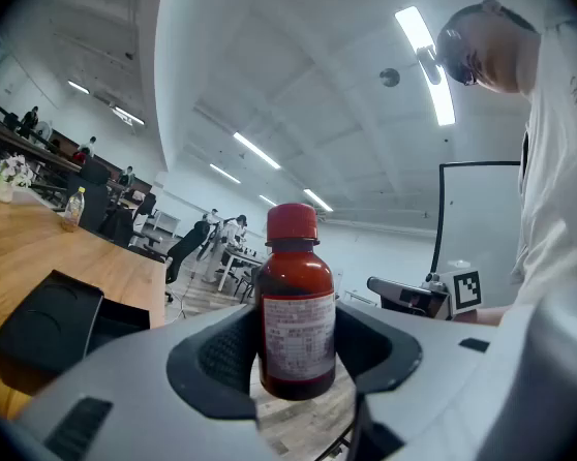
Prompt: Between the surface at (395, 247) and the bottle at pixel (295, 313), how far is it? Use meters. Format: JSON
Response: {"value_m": 5.290}

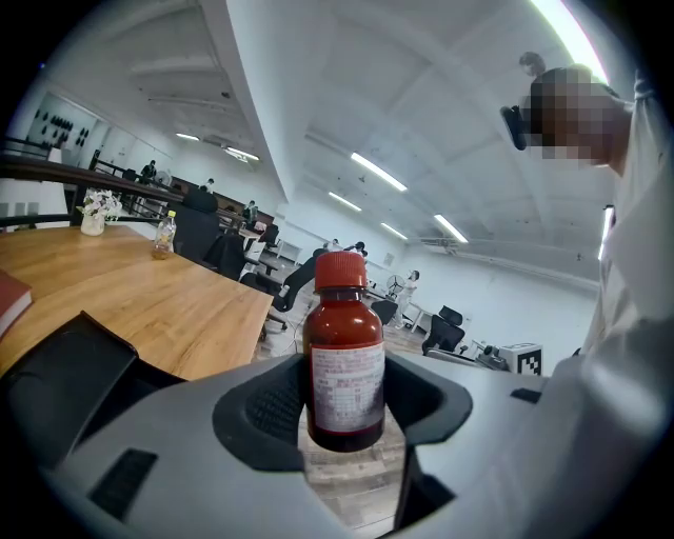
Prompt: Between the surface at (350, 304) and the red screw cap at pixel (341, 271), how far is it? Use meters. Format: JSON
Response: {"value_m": 0.019}

